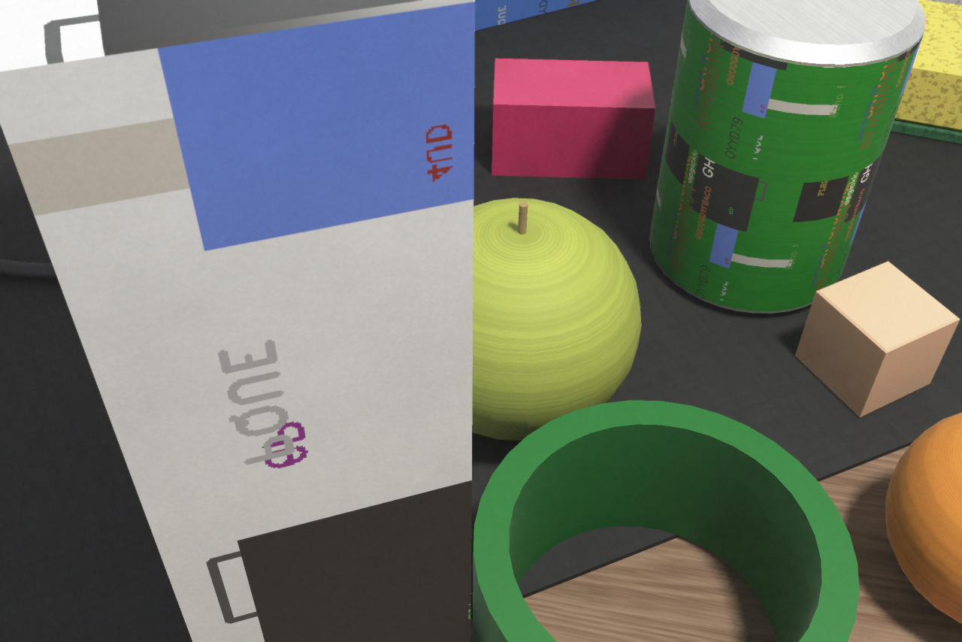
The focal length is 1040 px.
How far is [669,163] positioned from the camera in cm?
36.7

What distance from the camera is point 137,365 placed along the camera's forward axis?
0.514 ft

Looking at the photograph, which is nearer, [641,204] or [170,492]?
[170,492]

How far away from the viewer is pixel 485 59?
50.9cm

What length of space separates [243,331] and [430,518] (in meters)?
0.068

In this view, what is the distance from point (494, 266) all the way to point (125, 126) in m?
0.173

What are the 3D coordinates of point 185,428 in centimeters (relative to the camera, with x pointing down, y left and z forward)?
(1.8, 4.8, 16.9)

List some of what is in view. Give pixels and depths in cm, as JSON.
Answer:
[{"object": "can", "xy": [776, 143], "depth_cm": 32.6}]

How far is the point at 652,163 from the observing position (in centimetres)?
44.8

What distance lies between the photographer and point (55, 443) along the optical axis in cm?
33.6

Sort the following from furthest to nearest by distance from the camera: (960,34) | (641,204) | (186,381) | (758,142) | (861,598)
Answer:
1. (960,34)
2. (641,204)
3. (758,142)
4. (861,598)
5. (186,381)

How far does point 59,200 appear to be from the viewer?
13.4 centimetres

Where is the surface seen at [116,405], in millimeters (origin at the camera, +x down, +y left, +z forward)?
(13, 56, 161)

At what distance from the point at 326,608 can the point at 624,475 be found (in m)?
0.109

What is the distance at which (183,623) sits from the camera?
0.953 feet

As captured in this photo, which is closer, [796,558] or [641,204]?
[796,558]

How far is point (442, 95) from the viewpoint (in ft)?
0.463

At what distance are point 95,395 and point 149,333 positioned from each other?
21.5cm
